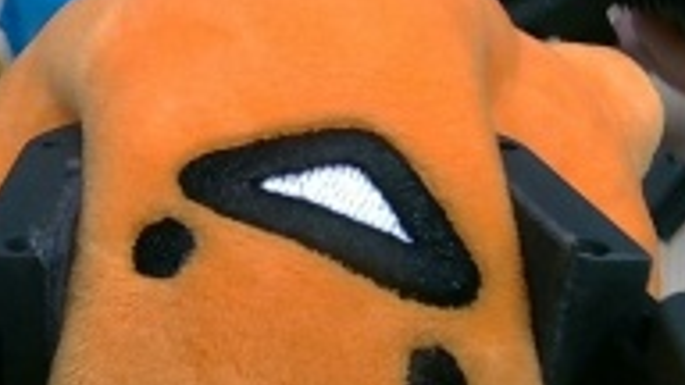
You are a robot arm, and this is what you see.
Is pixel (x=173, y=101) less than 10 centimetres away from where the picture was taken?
yes
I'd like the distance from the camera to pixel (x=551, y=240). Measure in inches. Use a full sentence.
Pixel (x=551, y=240) is at a depth of 3.2 inches.
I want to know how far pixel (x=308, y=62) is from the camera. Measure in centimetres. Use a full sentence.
Measured from the camera, pixel (x=308, y=62) is 8.6 centimetres away.
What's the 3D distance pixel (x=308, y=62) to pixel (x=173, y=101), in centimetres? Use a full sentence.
The distance from pixel (x=308, y=62) to pixel (x=173, y=101) is 1.6 centimetres.
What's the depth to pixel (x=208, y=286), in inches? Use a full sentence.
In camera coordinates, pixel (x=208, y=286) has a depth of 2.9 inches.
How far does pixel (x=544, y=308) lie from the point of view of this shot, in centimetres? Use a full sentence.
Along the camera's viewing axis, pixel (x=544, y=308) is 8.1 centimetres out.
